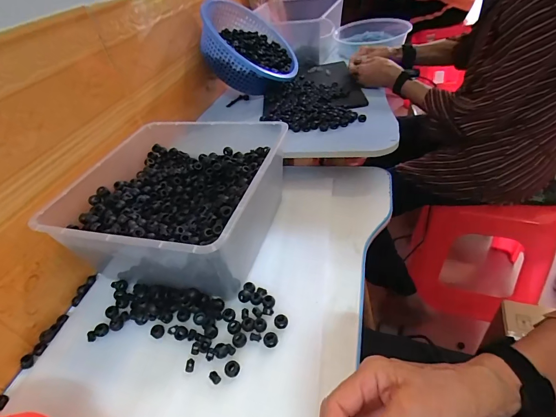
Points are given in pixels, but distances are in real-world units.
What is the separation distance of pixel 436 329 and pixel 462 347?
0.095 m

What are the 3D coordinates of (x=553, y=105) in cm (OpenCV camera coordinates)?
(51.5, -19.3, 60.4)

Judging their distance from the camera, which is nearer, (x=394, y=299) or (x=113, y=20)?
(x=113, y=20)

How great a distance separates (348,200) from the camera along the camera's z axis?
61.5 cm

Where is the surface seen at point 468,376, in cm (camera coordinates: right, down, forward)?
(14.6, 12.9, 24.8)

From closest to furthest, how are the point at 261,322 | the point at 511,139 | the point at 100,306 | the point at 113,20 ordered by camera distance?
1. the point at 261,322
2. the point at 100,306
3. the point at 113,20
4. the point at 511,139

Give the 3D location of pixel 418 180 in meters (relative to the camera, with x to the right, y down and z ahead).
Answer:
(0.353, -0.070, 0.810)

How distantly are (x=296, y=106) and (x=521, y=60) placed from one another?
16.93 inches

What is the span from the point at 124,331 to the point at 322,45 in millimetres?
1031

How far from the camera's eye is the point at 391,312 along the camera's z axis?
1005 mm

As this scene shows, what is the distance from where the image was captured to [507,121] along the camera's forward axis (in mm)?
637

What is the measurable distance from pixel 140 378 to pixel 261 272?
20.4 cm

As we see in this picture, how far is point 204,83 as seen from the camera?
3.533 ft

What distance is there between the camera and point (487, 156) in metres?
0.696

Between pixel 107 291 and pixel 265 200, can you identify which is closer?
pixel 107 291

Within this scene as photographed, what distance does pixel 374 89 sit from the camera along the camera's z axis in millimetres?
819

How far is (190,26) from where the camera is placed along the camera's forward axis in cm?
87.2

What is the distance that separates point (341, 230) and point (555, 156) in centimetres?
49.9

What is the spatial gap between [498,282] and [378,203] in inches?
38.80

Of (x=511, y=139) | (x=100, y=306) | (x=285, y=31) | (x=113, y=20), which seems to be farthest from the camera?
(x=285, y=31)

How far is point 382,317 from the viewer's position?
3.370 ft

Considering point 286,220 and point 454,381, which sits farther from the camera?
point 286,220

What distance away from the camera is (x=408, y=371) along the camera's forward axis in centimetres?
25.1
